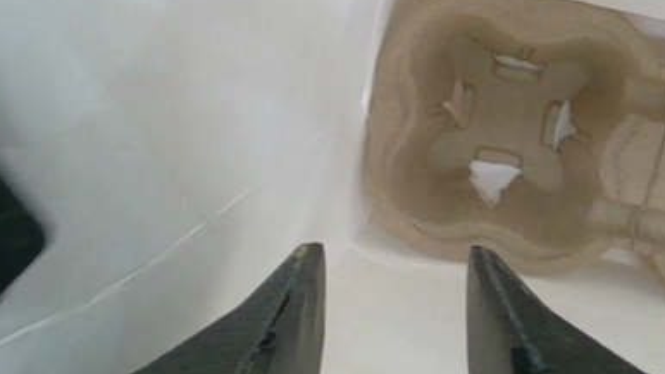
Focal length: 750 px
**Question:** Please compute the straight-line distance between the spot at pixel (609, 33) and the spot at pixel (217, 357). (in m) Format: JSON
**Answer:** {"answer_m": 0.220}

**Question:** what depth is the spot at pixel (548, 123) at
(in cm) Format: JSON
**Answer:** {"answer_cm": 28.5}

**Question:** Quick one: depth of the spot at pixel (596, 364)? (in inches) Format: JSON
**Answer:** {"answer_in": 3.4}

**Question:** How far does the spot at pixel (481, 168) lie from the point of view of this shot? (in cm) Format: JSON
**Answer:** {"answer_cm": 30.0}

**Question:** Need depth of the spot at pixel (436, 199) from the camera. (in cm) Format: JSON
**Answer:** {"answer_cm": 30.3}

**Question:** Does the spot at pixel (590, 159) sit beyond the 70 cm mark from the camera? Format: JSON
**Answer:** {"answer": false}

